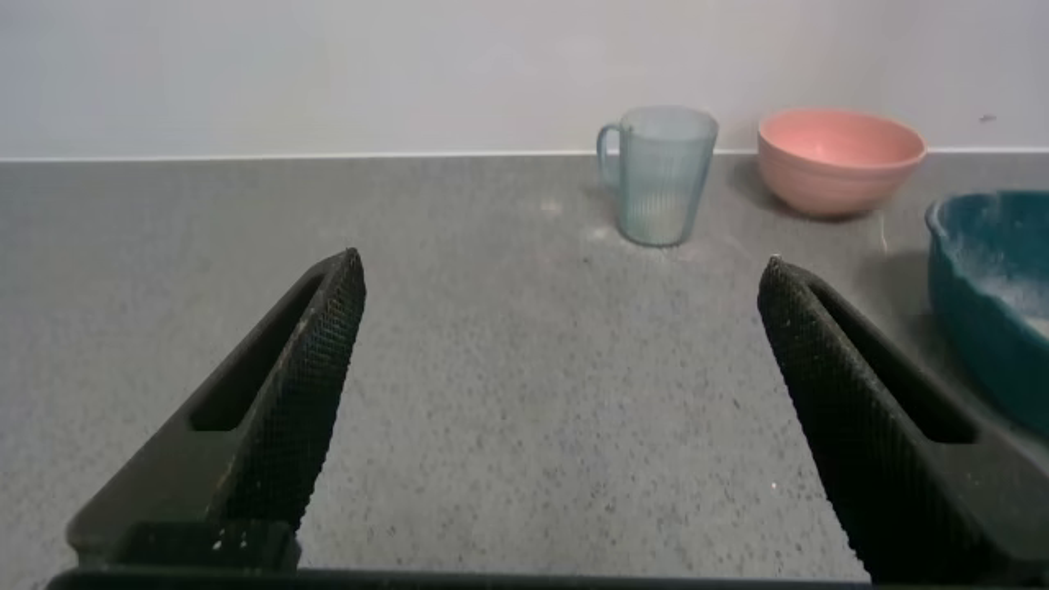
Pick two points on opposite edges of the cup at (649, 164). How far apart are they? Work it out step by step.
True size ~ 12.7 cm
Edge pixels: (629, 239), (665, 106)
Size in the image = sqrt((665 - 629)**2 + (239 - 106)**2) = 138 px
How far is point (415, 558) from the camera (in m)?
0.281
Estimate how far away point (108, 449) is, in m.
0.345
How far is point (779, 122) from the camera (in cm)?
55.6
